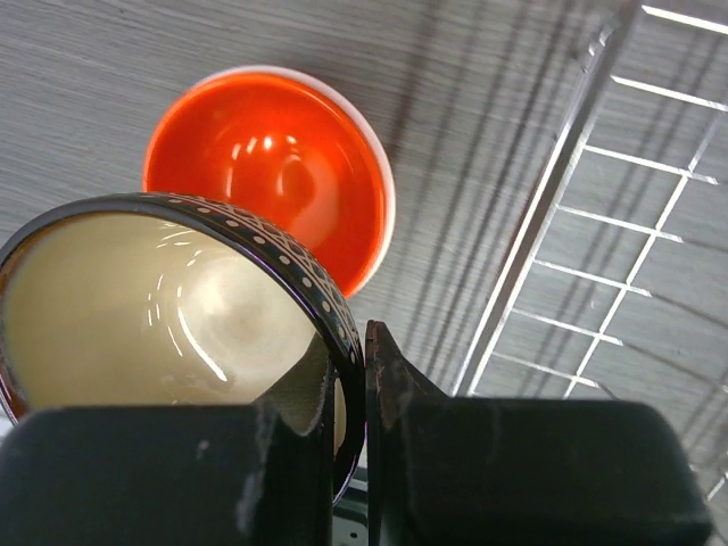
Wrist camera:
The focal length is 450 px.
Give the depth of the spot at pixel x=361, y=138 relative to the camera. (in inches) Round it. 7
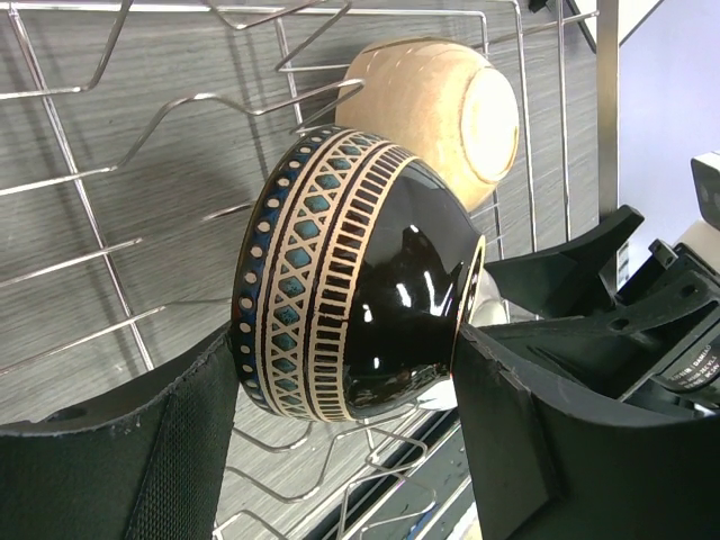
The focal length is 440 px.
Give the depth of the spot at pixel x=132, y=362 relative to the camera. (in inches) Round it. 8
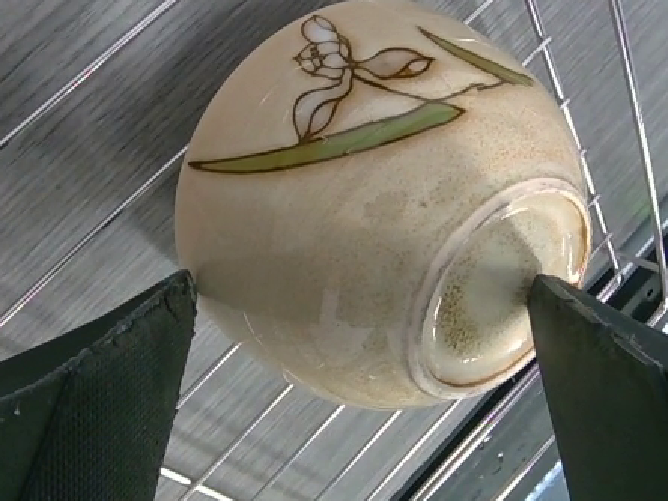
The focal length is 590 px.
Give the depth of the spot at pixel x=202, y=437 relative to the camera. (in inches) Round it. 9
